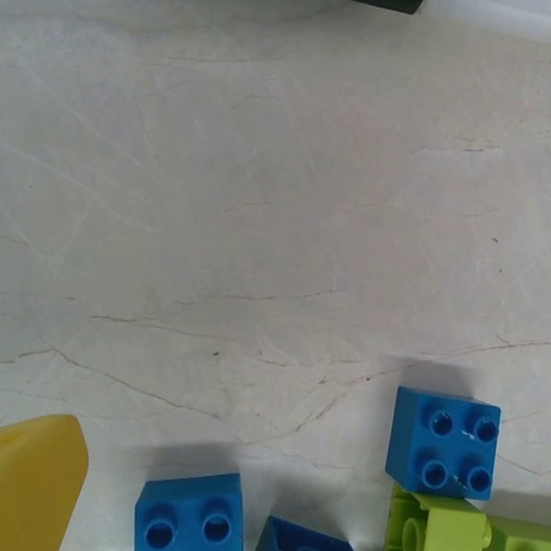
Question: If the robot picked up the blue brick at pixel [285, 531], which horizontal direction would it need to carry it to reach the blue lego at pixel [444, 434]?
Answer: right

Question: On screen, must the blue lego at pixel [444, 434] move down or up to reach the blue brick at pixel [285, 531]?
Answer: down

